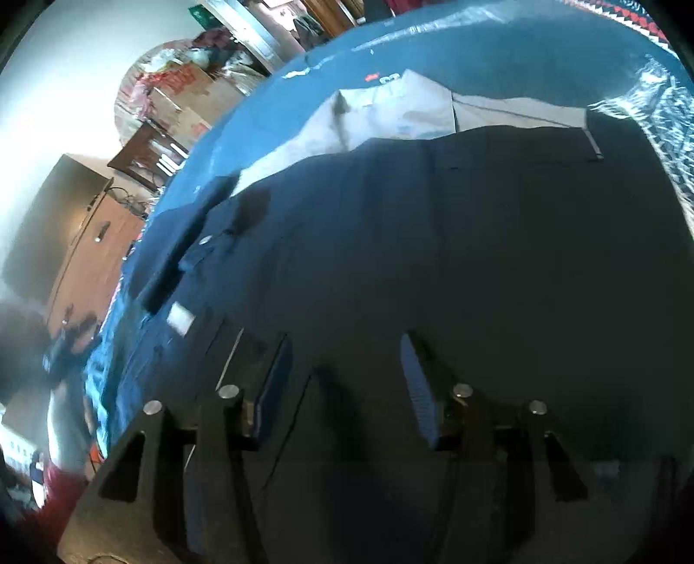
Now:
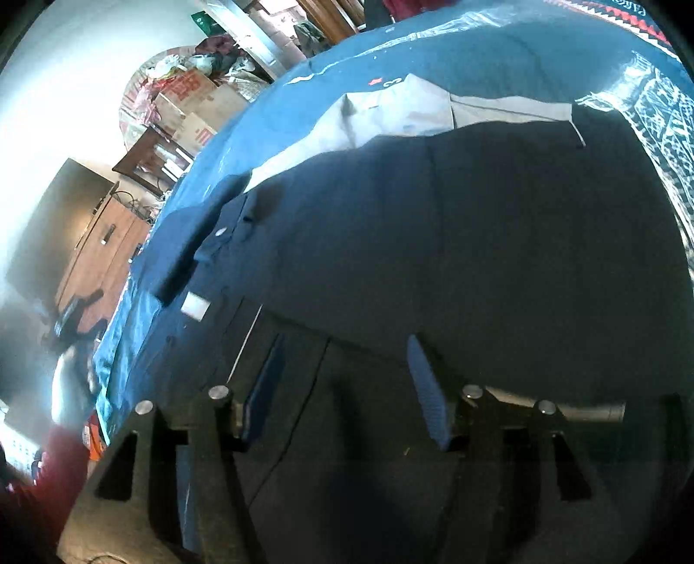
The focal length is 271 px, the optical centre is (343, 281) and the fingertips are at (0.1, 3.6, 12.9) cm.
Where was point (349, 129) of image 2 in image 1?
[341, 130]
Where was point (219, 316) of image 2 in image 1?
[203, 330]
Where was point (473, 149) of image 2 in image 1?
[476, 155]
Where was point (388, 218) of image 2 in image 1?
[383, 225]
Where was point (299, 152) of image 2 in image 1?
[288, 153]
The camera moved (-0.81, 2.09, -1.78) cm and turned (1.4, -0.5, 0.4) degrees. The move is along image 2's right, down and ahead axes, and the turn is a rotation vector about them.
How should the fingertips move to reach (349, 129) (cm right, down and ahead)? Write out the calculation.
In image 1: (341, 130)
Lens distortion: too large to triangulate
Depth by eye ~ 26.7 cm
Right of the camera ~ 0.6 cm
Down from the camera ~ -16.9 cm
From the fingertips = (right, down, depth) - fingertips = (0.6, -16.9, 26.7) - (0.1, 3.6, 12.9) = (0.5, -20.5, 13.8) cm
Between the fingers? no
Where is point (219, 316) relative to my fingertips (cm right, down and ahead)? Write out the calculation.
In image 1: (203, 330)
Lens distortion: too large to triangulate
Depth by eye ~ 22.1 cm
Right of the camera ~ -11.0 cm
Down from the camera ~ 3.0 cm
From the fingertips = (right, down, depth) - fingertips = (-11.0, 3.0, 22.1) - (0.1, 3.6, 12.9) = (-11.1, -0.6, 9.2) cm
Between the fingers? no
